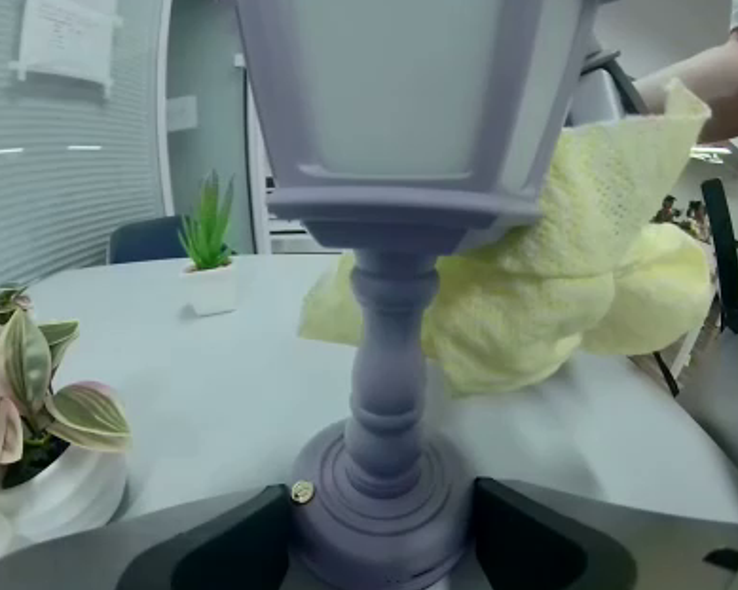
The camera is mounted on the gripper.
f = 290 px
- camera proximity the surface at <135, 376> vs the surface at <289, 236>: surface at <135, 376>
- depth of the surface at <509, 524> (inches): 2
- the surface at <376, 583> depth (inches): 2
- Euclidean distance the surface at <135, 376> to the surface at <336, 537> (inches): 8
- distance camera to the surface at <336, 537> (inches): 3
